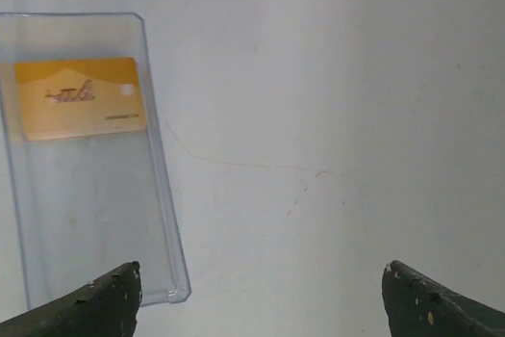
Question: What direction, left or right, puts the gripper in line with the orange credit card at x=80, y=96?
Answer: Left.

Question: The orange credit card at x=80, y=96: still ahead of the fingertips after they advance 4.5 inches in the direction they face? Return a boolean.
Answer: True

